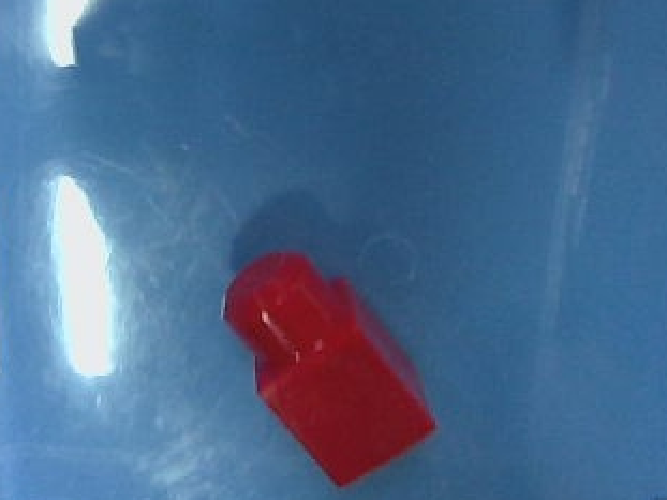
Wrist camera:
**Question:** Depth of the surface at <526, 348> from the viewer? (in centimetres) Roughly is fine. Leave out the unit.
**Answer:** 29

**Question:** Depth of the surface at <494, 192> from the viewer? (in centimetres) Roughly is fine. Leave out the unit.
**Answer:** 27

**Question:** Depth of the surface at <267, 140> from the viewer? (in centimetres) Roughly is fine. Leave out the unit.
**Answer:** 26

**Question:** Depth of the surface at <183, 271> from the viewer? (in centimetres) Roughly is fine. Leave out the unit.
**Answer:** 27

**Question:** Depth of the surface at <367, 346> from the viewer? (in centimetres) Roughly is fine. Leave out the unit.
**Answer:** 25

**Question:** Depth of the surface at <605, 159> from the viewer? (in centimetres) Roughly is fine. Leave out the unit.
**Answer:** 27

